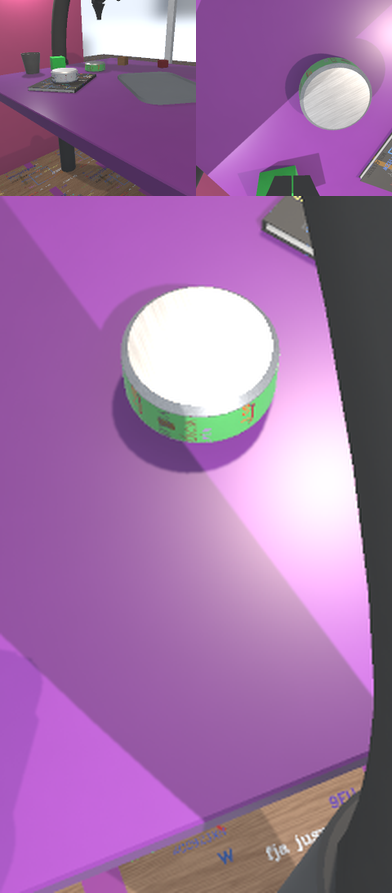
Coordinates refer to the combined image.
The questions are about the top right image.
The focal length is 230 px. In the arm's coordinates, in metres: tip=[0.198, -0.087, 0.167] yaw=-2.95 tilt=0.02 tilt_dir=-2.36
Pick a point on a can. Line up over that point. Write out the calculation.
Can: pixel (334, 94)
Going straight down, the gripper lands at: (288, 65)
Offset right in the picture ≈ 0.052 m
Offset up in the picture ≈ -0.023 m
Picture right, in the arm's axes = (cos(yaw), sin(yaw)) = (cos(-2.95), sin(-2.95)) = (-0.982, -0.190)
Picture up, in the arm's axes = (-sin(yaw), cos(yaw)) = (0.190, -0.982)
Move = offset right × picture right + offset up × picture up = 0.052 × (-0.982, -0.190) + (-0.023) × (0.190, -0.982) = (-0.055, 0.013) m
Goal = tip + move = (0.198, -0.087) + (-0.055, 0.013) = (0.143, -0.074) m
Length of the move = √((-0.055)² + 0.013²) = 0.057 m
Lined up to begin with (within 0.02 m)? 0.057 ≥ 0.02, so no
